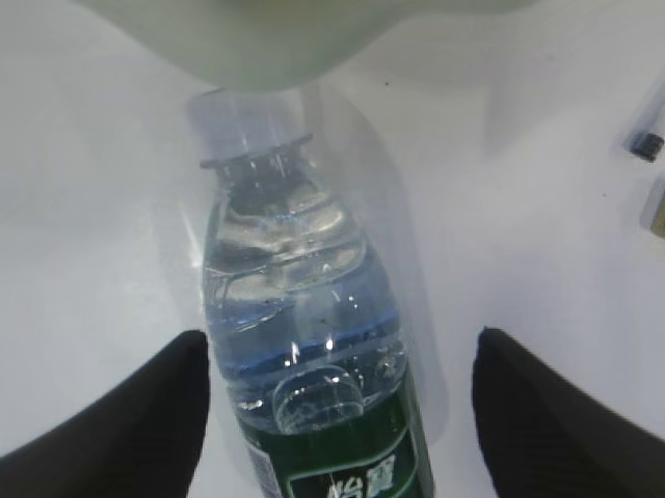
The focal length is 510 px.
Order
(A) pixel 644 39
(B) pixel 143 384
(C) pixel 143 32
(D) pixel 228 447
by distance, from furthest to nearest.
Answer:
1. (D) pixel 228 447
2. (A) pixel 644 39
3. (C) pixel 143 32
4. (B) pixel 143 384

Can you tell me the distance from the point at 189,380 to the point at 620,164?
0.572 feet

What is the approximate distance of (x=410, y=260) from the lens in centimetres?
19.6

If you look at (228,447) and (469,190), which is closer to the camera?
(469,190)

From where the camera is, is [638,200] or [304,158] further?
[638,200]

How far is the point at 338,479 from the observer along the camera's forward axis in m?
0.151

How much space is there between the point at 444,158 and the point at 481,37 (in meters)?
0.042

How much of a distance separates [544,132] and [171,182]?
13.4cm

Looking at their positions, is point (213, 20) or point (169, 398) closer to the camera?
point (169, 398)

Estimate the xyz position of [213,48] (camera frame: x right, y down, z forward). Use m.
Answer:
(-0.039, -0.059, 0.165)

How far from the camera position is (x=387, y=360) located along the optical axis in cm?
15.3

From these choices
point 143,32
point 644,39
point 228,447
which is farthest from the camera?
point 228,447

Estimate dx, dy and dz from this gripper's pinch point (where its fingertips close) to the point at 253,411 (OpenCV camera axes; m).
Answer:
(-0.026, 0.022, 0.033)

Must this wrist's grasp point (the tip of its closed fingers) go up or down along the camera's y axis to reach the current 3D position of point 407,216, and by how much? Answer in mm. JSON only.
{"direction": "up", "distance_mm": 37}

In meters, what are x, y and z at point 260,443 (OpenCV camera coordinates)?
(-0.022, 0.064, 0.155)

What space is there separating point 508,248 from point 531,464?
120mm

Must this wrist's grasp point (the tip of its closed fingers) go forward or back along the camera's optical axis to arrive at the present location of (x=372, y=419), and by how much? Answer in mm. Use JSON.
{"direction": "forward", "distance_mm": 30}

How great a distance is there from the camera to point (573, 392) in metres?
0.089

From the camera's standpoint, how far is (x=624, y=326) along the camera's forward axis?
218 millimetres

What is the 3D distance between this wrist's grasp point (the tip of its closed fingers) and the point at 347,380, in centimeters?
2.9

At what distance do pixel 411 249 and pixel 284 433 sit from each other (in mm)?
82

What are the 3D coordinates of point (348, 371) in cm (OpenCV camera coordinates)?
(0.4, 4.0, 14.7)

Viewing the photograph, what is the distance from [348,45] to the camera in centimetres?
17.0

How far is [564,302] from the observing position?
0.690 feet

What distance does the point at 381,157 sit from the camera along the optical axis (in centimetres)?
18.3

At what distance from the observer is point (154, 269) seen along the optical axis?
18.5cm

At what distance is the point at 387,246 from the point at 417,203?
0.020 meters
